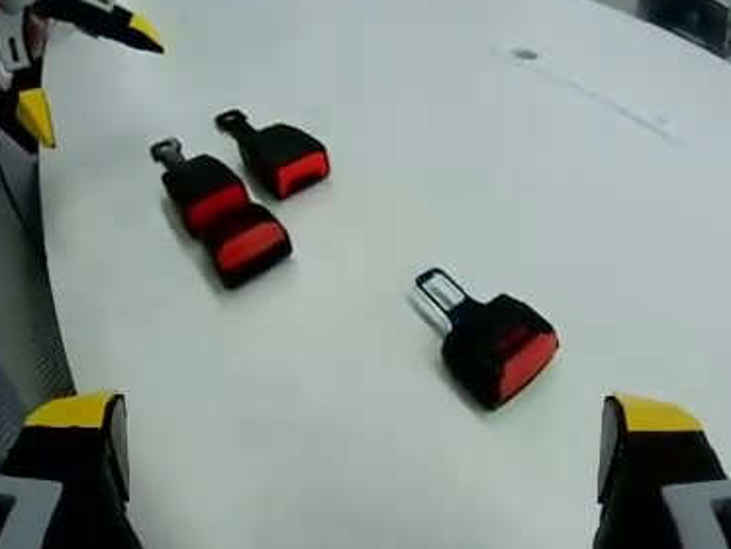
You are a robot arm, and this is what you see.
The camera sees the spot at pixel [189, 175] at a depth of 29.9 centimetres.
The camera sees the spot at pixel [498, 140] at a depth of 38.9 centimetres.
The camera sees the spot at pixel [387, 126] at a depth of 40.3 centimetres.
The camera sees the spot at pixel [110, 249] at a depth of 29.1 centimetres.
